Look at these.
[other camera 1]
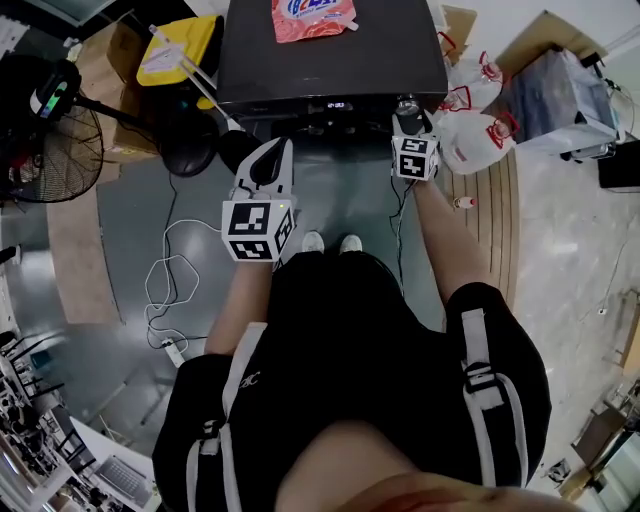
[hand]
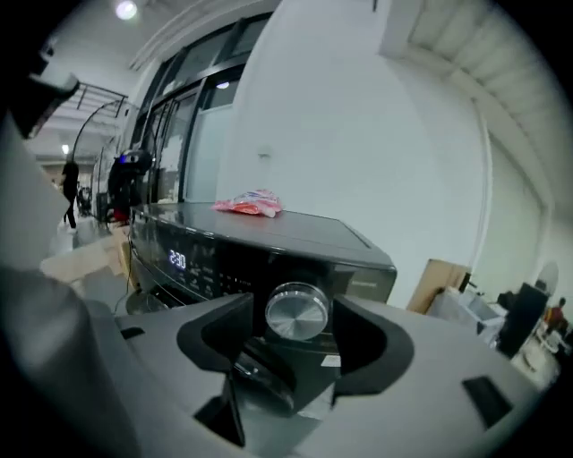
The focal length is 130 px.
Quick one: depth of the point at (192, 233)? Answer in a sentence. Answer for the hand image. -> The camera sees the point at (192, 233) at a depth of 15.4 centimeters.
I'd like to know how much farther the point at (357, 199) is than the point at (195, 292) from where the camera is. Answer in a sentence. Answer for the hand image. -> Taking the point at (195, 292) as the reference, the point at (357, 199) is farther away by 62.3 centimeters.
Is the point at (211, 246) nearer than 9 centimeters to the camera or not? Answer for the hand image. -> nope
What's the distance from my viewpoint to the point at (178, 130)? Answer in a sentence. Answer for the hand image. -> The z-distance from the camera to the point at (178, 130) is 136.7 centimeters.
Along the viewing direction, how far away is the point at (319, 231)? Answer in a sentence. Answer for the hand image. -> Judging by eye, the point at (319, 231) is 21.4 centimeters from the camera.
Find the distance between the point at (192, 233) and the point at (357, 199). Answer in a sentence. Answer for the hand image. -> A string stretched from the point at (192, 233) to the point at (357, 199) would measure 86.1 centimeters.
